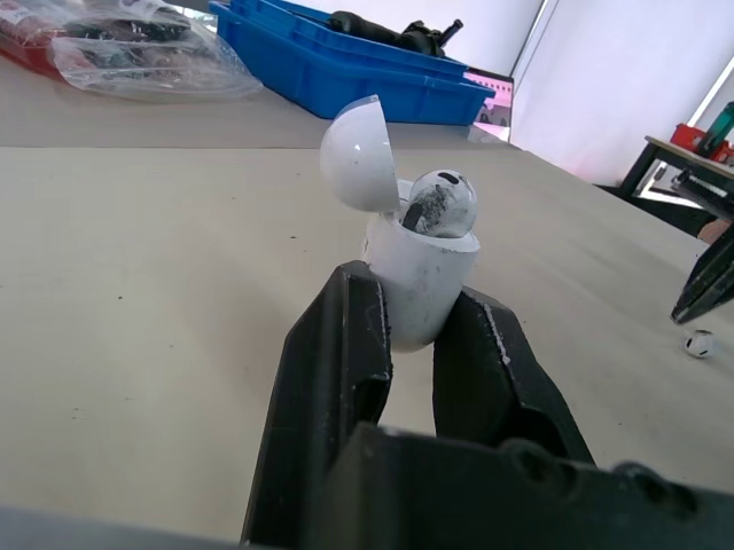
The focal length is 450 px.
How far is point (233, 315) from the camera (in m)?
0.187
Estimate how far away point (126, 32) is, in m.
0.362
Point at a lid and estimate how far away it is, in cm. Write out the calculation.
Location: (358, 165)
Endpoints: (345, 106), (366, 211)
Span in pixels = sqrt((366 - 345)**2 + (211 - 106)**2) = 107 px
Real span ~ 1.9 cm
Distance from the camera = focal length * real span / span in pixels = 450 * 1.9 / 107 = 8.0 cm
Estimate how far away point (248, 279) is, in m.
0.211
